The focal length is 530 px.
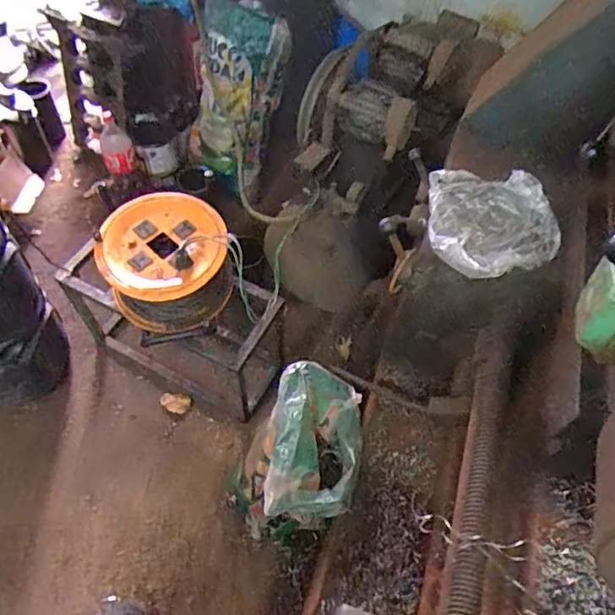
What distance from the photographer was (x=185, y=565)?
1268 millimetres

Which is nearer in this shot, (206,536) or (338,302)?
(206,536)

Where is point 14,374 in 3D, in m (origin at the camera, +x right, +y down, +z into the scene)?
(-0.794, 0.182, 1.449)

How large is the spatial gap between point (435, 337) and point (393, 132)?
473mm

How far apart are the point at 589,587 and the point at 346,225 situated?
93.3cm

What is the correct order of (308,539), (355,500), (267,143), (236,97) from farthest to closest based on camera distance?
(267,143) → (236,97) → (308,539) → (355,500)

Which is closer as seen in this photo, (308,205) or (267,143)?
(308,205)

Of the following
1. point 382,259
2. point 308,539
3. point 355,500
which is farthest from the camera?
point 382,259

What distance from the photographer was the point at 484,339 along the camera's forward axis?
35.95 inches

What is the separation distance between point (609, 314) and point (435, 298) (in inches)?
17.27

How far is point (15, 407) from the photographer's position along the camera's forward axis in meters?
1.457

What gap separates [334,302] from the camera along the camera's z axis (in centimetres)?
153.4

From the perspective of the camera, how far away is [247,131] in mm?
1744

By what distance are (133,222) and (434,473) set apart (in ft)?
2.695

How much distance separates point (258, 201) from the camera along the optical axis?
5.446 feet

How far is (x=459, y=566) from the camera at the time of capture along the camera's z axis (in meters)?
0.660

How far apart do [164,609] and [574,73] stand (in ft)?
4.505

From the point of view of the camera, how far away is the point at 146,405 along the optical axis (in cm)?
146.3

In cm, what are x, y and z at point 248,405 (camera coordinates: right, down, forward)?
(-16.6, 27.8, 150.8)

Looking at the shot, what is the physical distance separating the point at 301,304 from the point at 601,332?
1.059m

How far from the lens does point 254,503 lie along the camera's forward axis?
118.8cm

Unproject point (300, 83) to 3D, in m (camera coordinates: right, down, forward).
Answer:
(-0.022, -0.672, 1.600)

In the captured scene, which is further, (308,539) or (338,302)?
(338,302)
